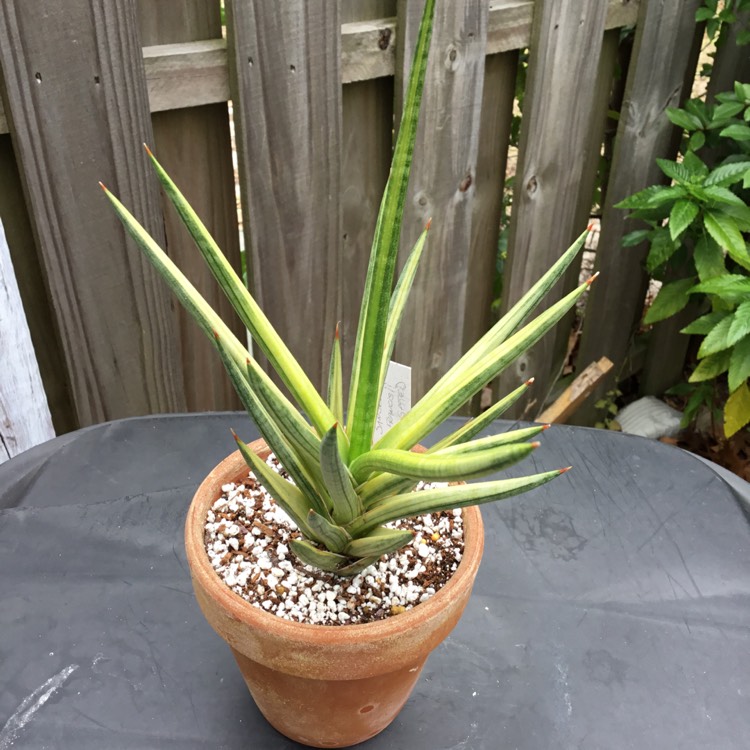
<question>how far the wooden stick at [576, 393] from the succulent leaf at [248, 306]
Use cm. Just the number.</question>
<answer>69.9</answer>
<question>Is the surface at [279, 158] more remote from the camera than the succulent leaf at [248, 306]? (Y/N)</question>
<answer>Y</answer>
<question>I want the one farther from the camera, the wooden stick or the clay pot rim.</question>
<answer>wooden stick</answer>
<question>How far into the scene is the white plant tag, counting from the camera, in cm? Just the number.</question>
<answer>66.6</answer>
<question>what's the real distance the clay pot rim at [311, 629] to the surface at [86, 25]
Use cm. Just the number.</question>
<answer>41.2</answer>
<question>How far into the scene is the surface at [86, 25], counting from the camera, in cm? Just the number.</question>
<answer>72.5</answer>
<question>In this image, is the surface at [58, 270] over 40cm away from the camera? (Y/N)</question>
<answer>Y</answer>
<question>depth of the surface at [164, 477]
Use cm. Just the number.</question>
<answer>80.6</answer>
